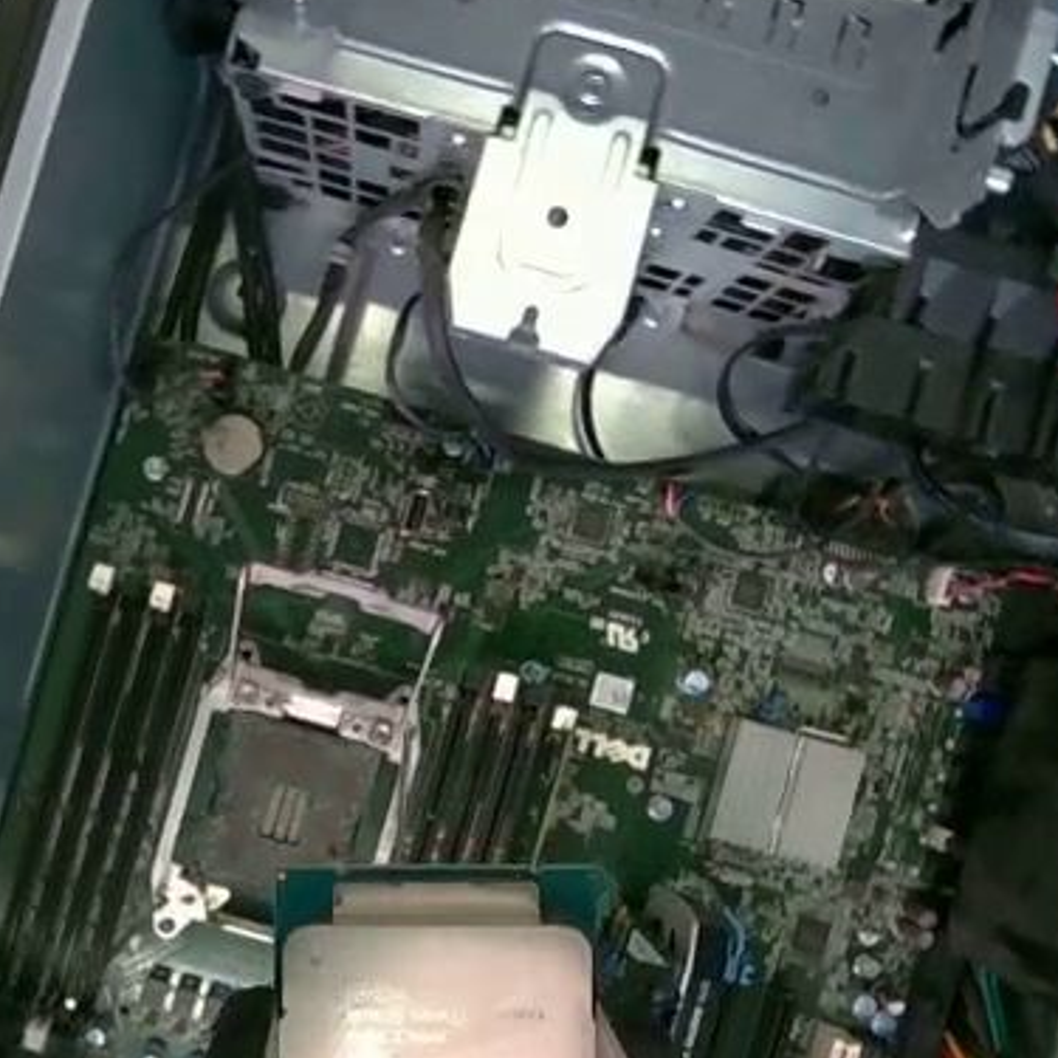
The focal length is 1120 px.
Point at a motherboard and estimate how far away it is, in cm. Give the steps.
Pixel: (351, 639)
Endpoints: (36, 721), (930, 947)
Size in the image = sqrt((930 - 36)^2 + (947 - 721)^2) = 922 px
Real size ≈ 30.7 cm
Distance from the camera = focal length * real size / size in the image = 1120 * 30.7 / 922 = 37.3 cm
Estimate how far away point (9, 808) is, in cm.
37.7
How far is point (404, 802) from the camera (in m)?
0.375
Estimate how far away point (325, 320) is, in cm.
39.5
